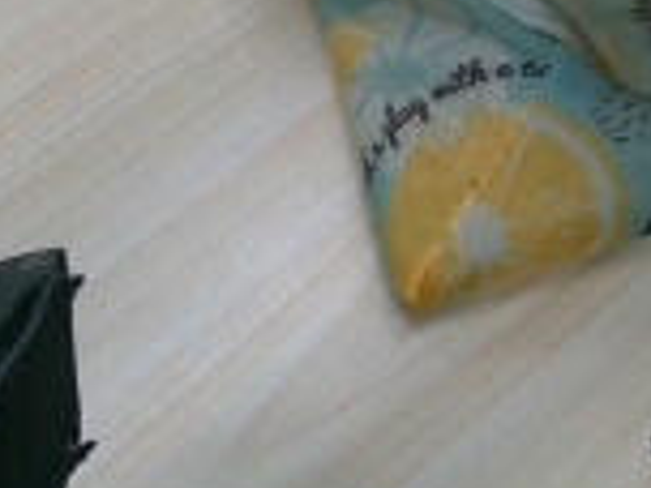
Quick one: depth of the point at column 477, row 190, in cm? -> approximately 17.1 centimeters
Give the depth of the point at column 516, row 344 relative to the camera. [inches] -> approximately 6.9 inches
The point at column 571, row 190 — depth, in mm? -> approximately 171 millimeters
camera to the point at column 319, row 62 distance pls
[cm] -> approximately 19.7 centimeters
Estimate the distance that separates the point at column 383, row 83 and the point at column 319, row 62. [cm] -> approximately 1.9 centimeters
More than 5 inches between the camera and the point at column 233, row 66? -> yes
